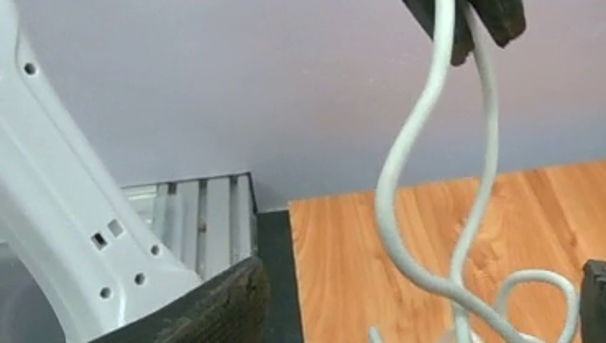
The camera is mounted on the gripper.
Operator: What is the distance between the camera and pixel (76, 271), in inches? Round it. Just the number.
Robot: 15
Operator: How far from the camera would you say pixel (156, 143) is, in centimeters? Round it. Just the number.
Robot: 73
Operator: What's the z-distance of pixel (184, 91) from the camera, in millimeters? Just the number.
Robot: 692
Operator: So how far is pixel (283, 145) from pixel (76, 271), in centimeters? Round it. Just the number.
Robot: 38
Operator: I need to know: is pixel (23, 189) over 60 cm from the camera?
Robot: No.
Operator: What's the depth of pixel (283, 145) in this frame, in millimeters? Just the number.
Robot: 739
